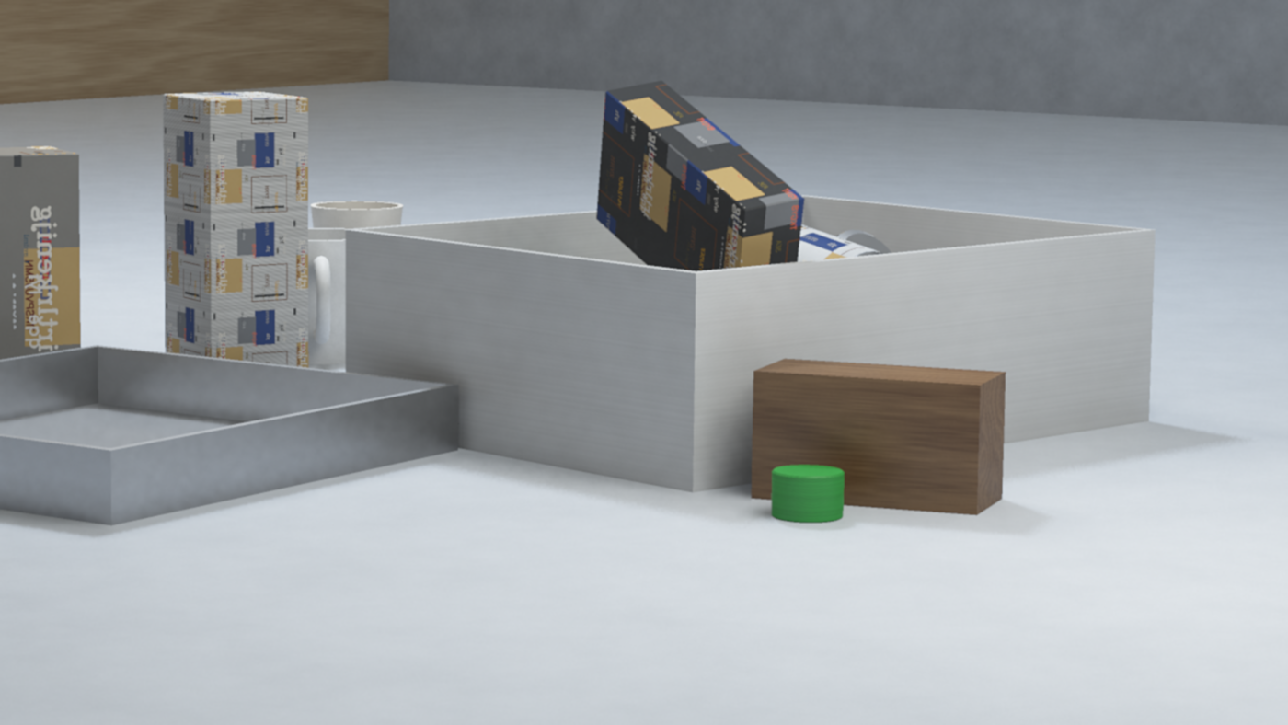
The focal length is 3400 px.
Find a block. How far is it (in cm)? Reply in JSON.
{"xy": [884, 431], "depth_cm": 180.2}
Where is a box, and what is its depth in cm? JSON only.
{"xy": [236, 226], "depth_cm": 220.4}
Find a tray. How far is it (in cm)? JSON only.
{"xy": [192, 401], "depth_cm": 208.0}
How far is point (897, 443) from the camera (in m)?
1.80
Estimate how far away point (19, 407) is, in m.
2.06
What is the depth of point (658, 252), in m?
1.99
